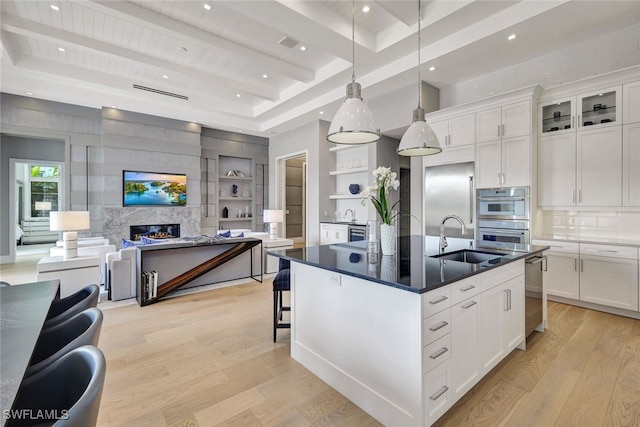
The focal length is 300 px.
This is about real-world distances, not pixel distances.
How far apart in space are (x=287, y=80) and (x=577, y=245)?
17.5 ft

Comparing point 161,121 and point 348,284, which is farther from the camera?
point 161,121

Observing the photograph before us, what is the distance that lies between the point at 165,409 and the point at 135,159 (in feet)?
21.3

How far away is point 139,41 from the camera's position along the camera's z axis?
4.38m

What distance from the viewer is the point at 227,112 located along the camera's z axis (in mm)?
7359

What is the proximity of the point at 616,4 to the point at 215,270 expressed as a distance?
591 cm

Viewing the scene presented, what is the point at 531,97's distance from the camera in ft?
12.6

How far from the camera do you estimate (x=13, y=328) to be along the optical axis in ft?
3.95

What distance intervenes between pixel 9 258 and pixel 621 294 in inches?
425

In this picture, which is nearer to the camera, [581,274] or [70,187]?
[581,274]

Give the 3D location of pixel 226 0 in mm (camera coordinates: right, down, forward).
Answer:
(-972, -2213, 3074)

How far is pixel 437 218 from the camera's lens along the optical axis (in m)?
4.82

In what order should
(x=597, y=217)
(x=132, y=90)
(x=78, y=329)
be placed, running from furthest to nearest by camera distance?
(x=132, y=90)
(x=597, y=217)
(x=78, y=329)

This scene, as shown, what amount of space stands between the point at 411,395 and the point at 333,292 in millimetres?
751

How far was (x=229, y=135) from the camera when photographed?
859 cm

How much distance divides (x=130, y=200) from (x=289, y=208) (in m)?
4.49

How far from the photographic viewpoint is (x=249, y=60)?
196 inches

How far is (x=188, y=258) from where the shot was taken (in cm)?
438

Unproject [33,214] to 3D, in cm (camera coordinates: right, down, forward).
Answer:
(-809, 3, 835)

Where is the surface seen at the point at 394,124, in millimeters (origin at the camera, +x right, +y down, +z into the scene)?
(1347, -1609, 5348)

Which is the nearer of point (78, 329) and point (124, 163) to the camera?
point (78, 329)

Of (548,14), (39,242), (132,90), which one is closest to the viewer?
(548,14)

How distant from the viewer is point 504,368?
90.5 inches
